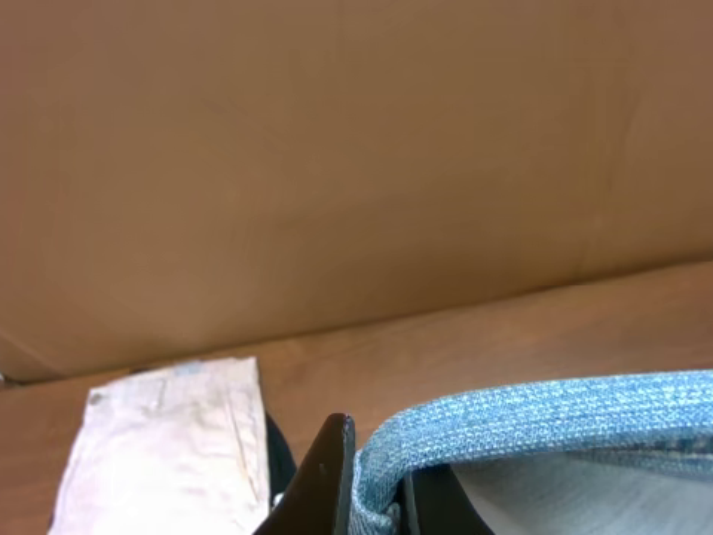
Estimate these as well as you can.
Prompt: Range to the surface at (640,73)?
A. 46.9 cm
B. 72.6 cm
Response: A

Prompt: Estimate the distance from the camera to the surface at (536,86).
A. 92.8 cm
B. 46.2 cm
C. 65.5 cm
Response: B

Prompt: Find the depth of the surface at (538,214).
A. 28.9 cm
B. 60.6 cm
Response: B

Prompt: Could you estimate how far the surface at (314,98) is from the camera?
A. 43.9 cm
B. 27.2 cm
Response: A

